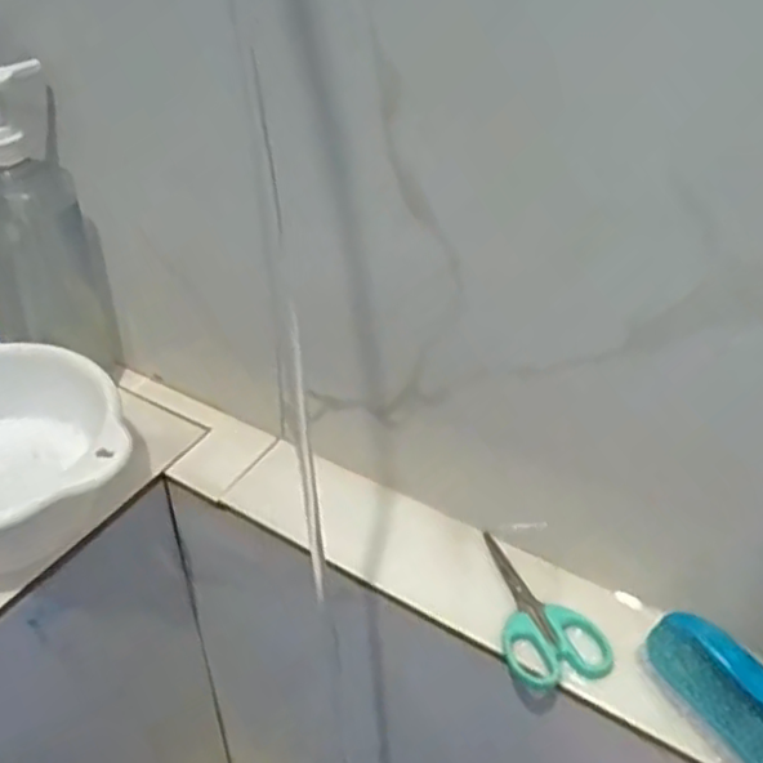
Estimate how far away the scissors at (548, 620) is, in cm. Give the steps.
Edges: (486, 545), (613, 656)
Physical size parallel to the image plane: about 11.0 cm
Apparent size = sqrt((613 - 486)^2 + (656 - 545)^2) = 169 px
Focal length: about 820 px
Distance = focal length * physical size / apparent size = 820 * 11.0 / 169 = 53.4 cm
